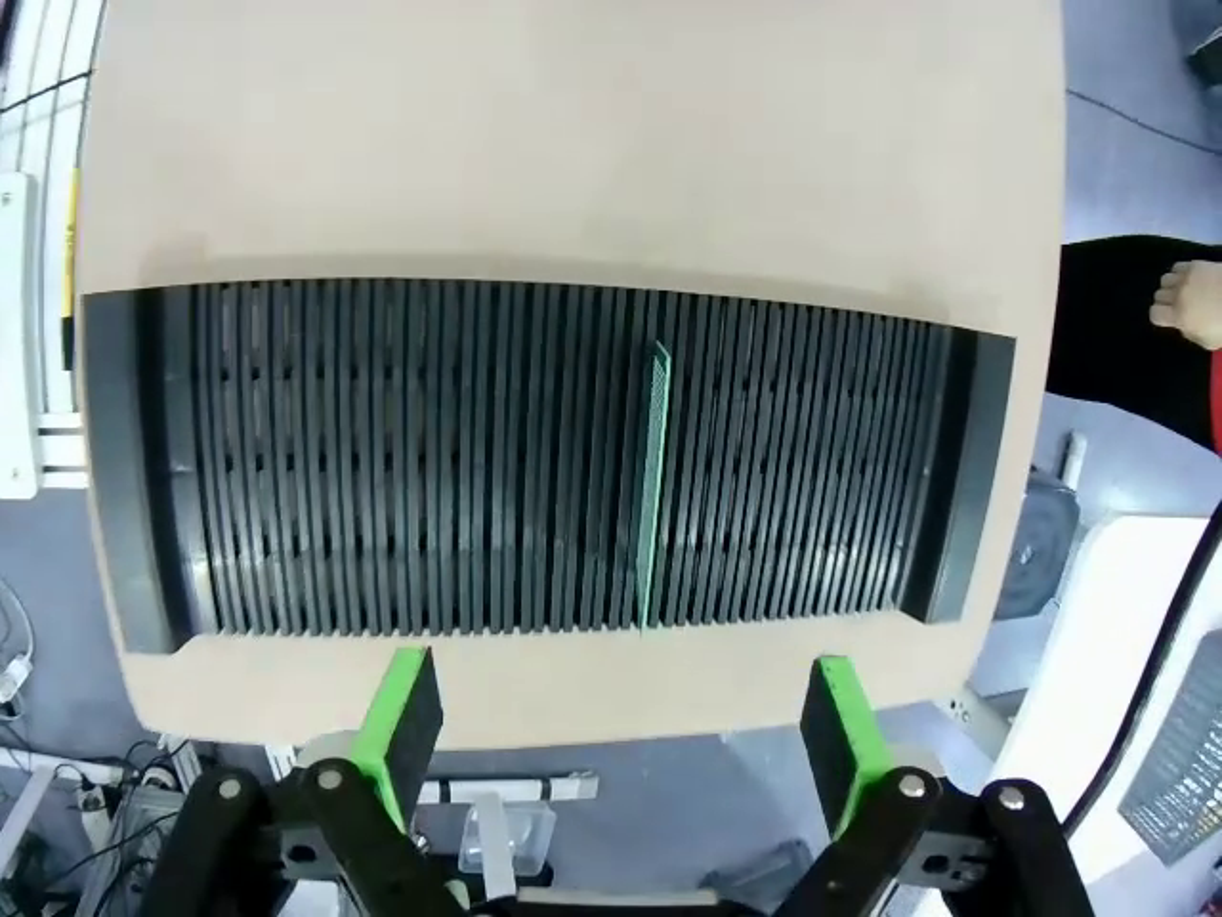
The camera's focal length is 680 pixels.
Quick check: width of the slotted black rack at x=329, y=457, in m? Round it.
Somewhere near 0.18 m.
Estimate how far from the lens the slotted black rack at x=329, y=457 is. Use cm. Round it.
It's 30 cm away.
